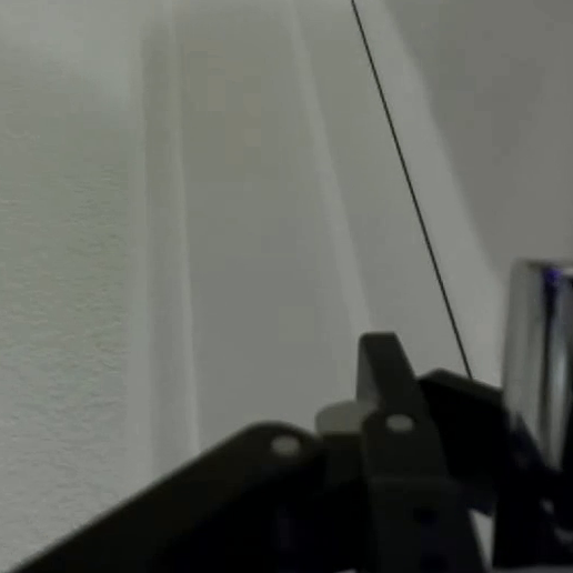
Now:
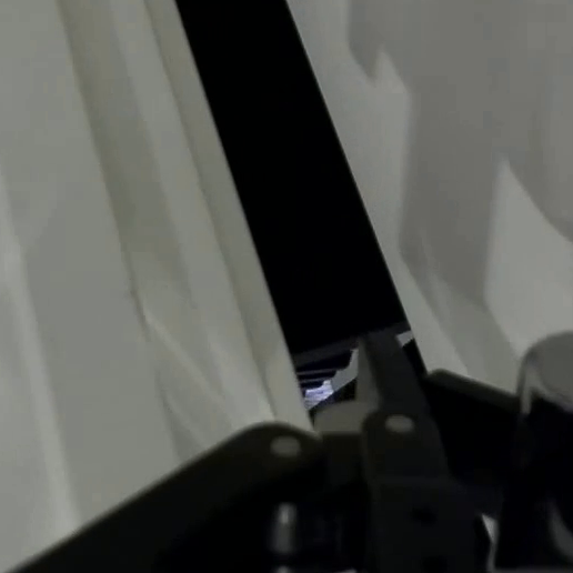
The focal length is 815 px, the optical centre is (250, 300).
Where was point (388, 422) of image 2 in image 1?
on the gripper
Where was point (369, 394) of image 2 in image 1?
on the gripper
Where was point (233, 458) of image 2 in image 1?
on the gripper
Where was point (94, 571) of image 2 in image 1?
on the gripper
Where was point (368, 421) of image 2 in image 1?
on the gripper
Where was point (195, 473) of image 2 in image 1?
on the gripper
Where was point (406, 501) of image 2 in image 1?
on the gripper
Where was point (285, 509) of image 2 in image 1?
on the gripper
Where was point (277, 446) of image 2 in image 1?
on the gripper
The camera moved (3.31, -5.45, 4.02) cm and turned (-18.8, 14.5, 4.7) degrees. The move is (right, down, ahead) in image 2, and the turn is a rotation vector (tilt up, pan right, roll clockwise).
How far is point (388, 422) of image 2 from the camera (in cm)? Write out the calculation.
Match in image 1: it moves with the camera, so can't triangulate
Depth ≈ 12.8 cm
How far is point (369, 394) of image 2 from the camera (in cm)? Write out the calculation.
Match in image 1: it moves with the camera, so can't triangulate
Depth ≈ 14.9 cm
